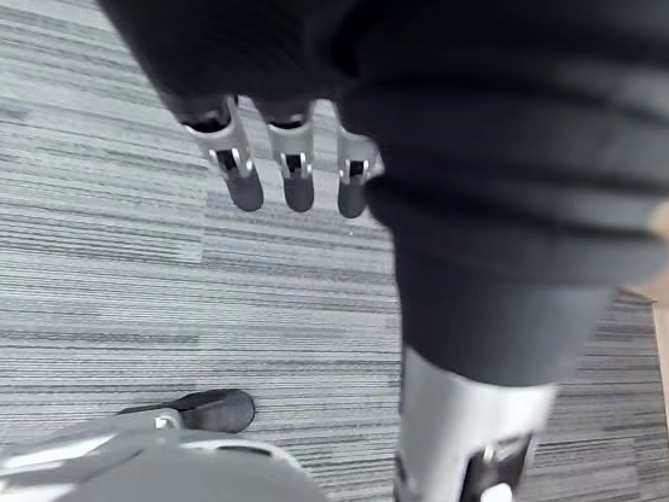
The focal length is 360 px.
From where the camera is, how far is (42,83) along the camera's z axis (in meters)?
0.567

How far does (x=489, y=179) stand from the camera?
0.161 ft

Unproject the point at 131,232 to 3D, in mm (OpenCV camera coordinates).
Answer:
(-300, -27, 561)

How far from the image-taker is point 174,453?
14.8 centimetres

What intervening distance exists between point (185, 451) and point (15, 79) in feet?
2.136

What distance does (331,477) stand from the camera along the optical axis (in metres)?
0.574

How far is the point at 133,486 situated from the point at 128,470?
0.042ft

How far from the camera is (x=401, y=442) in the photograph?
0.257ft

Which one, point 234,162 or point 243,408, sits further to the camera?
point 243,408

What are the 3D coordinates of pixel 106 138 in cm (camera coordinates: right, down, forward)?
(-33.9, -16.7, 57.9)

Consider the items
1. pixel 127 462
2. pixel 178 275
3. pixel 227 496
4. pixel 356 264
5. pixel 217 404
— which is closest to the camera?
pixel 227 496

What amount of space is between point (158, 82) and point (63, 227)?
57.6 cm

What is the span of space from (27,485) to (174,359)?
436 mm

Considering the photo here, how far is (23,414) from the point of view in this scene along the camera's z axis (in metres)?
0.475

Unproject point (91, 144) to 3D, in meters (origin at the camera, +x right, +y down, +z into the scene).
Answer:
(-0.357, -0.156, 0.570)

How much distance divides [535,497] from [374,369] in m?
0.440

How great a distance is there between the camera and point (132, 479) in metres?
0.127

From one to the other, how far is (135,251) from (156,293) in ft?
0.226

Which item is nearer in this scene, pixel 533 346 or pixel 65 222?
pixel 533 346

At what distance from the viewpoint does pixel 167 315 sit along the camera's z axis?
21.72 inches

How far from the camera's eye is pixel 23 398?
47.8cm

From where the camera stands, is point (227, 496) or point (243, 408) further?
point (243, 408)

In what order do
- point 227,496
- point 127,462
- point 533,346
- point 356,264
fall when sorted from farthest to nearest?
1. point 356,264
2. point 127,462
3. point 227,496
4. point 533,346
